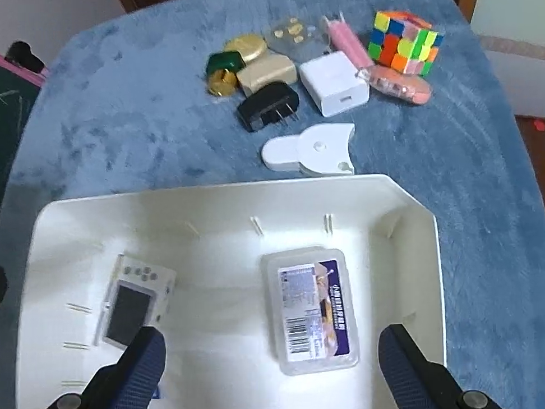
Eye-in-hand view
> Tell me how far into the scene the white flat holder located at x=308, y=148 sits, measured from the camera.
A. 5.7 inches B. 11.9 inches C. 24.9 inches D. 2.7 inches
B. 11.9 inches
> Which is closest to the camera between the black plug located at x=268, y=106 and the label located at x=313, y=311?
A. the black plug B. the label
B. the label
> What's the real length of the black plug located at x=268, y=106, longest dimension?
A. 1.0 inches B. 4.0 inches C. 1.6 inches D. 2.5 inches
D. 2.5 inches
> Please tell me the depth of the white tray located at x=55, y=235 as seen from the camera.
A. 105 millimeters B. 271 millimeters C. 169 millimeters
B. 271 millimeters
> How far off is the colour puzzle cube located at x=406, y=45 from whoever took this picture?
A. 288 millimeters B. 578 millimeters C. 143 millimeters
A. 288 millimeters
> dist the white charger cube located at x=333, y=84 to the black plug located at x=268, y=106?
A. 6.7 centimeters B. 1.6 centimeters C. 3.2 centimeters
A. 6.7 centimeters
